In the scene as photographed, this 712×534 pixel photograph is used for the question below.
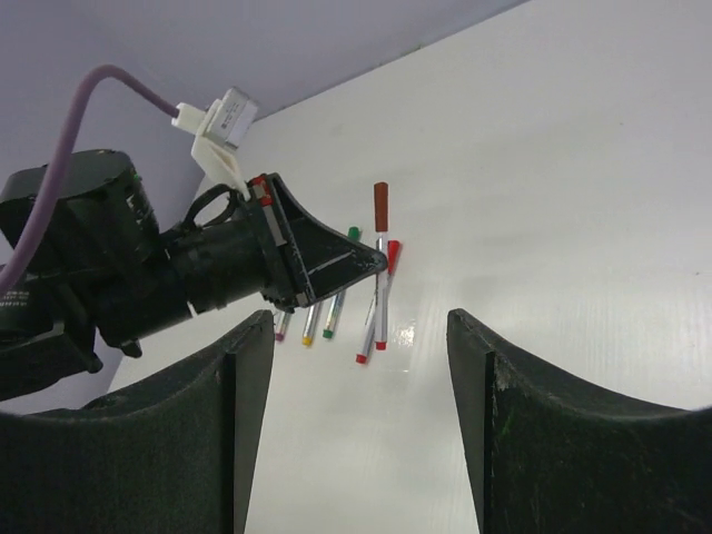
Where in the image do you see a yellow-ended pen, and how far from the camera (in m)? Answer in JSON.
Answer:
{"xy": [309, 333], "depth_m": 0.504}

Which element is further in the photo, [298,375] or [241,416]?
[298,375]

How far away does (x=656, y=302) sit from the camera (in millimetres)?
313

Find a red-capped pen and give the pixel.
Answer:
(391,260)

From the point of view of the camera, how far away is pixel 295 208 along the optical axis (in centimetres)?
31.0

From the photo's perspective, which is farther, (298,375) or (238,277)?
(298,375)

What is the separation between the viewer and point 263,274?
30.1 cm

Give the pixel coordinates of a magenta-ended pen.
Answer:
[280,330]

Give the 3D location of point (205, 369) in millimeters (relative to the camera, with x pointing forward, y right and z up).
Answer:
(92, -33, -21)

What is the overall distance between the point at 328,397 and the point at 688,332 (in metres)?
0.31

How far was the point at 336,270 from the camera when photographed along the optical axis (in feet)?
1.10

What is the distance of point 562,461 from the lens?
0.06 meters

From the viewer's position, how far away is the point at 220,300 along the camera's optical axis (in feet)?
0.97

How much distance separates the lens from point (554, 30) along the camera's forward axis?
503 millimetres

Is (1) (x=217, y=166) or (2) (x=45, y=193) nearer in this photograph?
(2) (x=45, y=193)

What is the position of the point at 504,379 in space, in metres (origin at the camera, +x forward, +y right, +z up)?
(0.088, 0.029, -0.022)

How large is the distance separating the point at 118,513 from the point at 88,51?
0.95 meters

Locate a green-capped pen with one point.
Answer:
(354, 234)

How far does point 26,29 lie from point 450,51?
679mm

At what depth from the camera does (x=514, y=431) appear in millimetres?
83

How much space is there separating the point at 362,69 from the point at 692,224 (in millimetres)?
595
